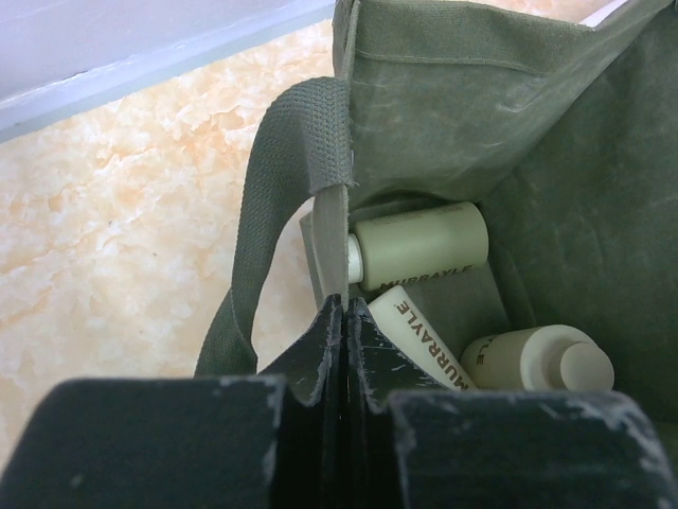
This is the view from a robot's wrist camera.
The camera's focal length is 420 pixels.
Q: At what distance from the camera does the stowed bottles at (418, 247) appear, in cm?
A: about 37.7 cm
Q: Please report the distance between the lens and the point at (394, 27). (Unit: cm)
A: about 17.4 cm
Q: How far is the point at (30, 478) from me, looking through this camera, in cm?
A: about 2.9 cm
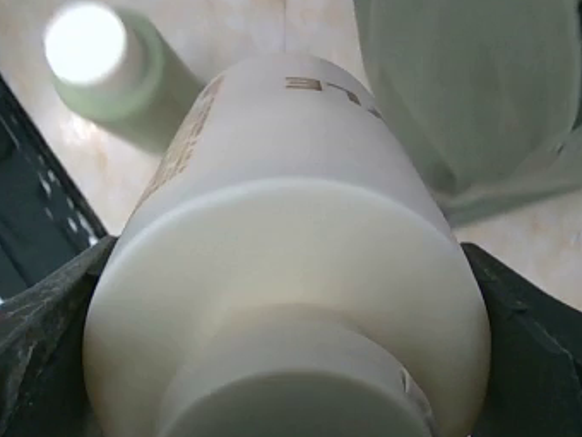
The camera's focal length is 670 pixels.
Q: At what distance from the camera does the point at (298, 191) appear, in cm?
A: about 10.5 cm
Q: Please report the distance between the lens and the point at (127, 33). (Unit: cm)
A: about 35.9 cm
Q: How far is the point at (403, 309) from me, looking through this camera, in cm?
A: about 10.9 cm
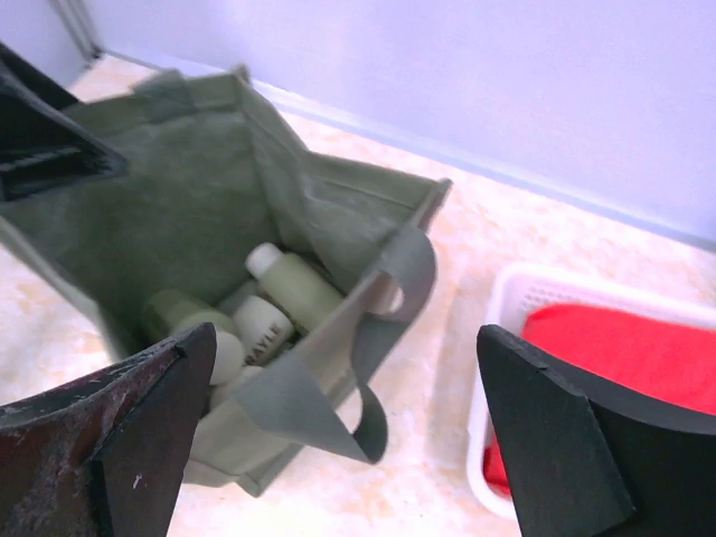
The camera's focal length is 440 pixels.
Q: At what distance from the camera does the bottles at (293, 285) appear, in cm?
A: about 51.3 cm
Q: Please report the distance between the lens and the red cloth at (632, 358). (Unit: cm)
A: about 46.0 cm
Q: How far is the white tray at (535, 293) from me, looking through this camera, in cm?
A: about 51.6 cm
